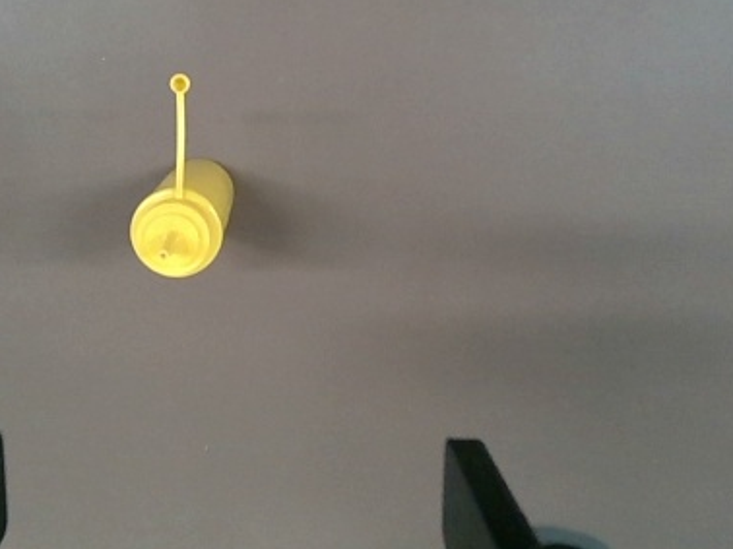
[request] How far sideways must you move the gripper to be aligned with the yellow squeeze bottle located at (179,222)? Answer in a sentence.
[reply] Lining my fingers up with the yellow squeeze bottle located at (179,222) takes a sideways move of 3.8 centimeters left.
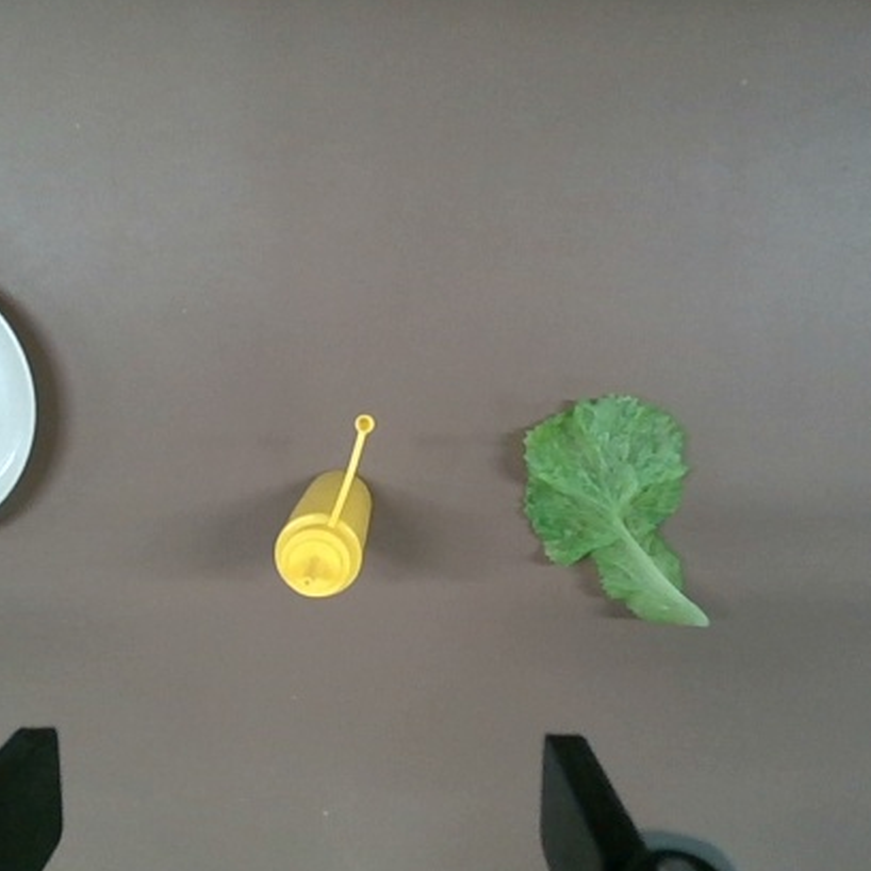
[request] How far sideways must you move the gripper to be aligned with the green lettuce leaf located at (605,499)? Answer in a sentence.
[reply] Lining my fingers up with the green lettuce leaf located at (605,499) takes a sideways move of 17.7 centimeters right.
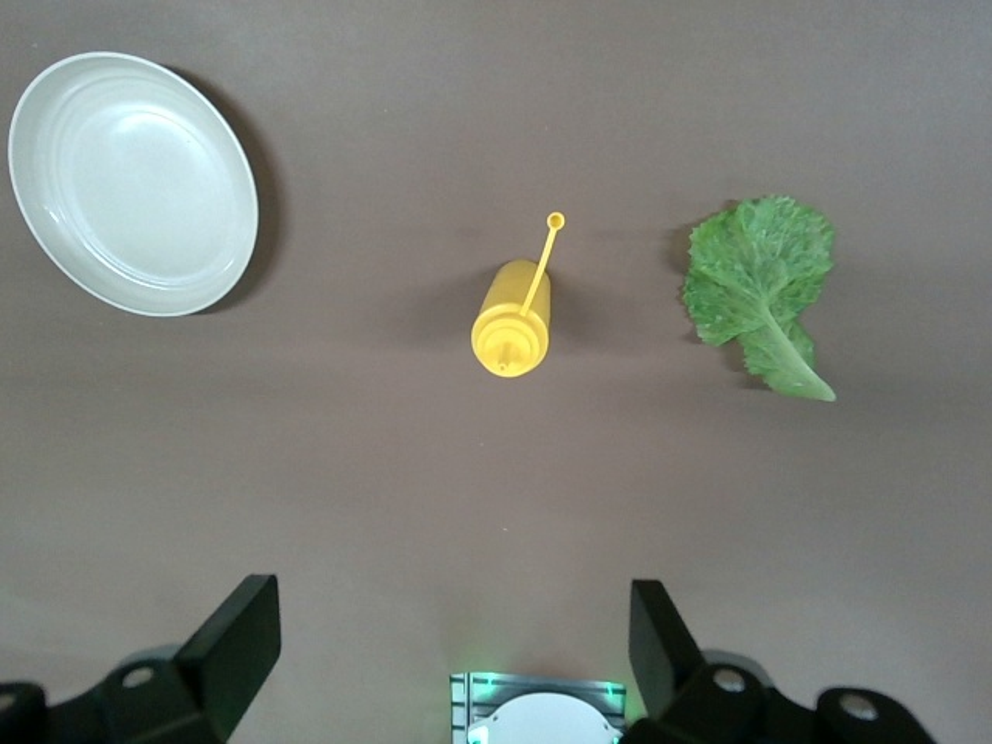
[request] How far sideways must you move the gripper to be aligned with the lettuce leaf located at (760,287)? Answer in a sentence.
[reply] Lining my fingers up with the lettuce leaf located at (760,287) takes a sideways move of 21.3 centimeters right.
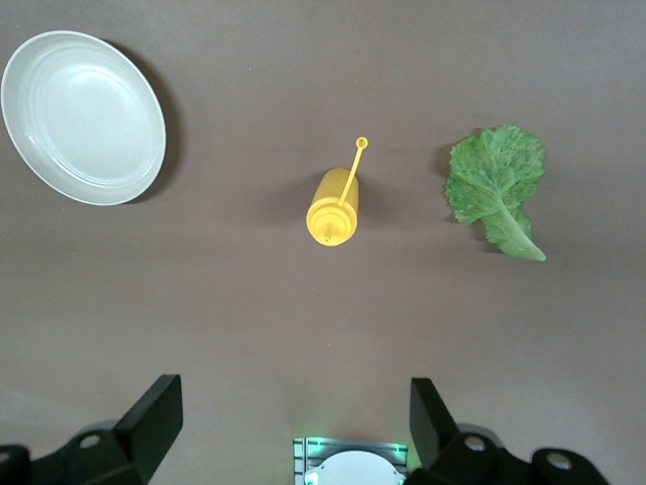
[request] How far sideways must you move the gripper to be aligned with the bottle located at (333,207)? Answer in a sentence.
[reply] Lining my fingers up with the bottle located at (333,207) takes a sideways move of 2.0 centimeters right.
